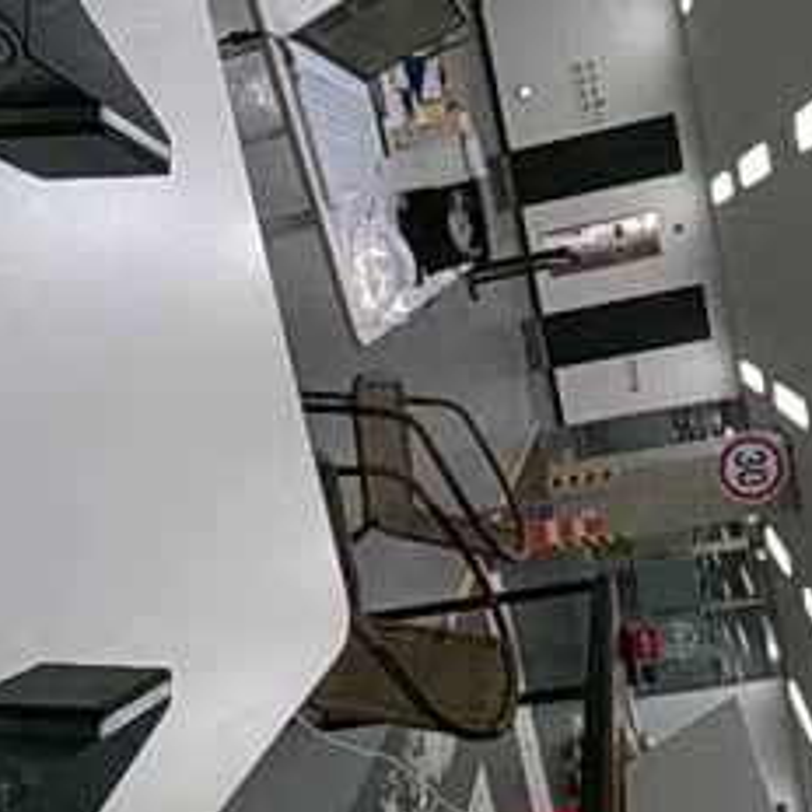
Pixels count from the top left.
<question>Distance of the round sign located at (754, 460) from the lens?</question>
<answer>Approximately 4838 millimetres.</answer>
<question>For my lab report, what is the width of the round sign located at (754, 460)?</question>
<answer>The round sign located at (754, 460): about 455 millimetres.</answer>
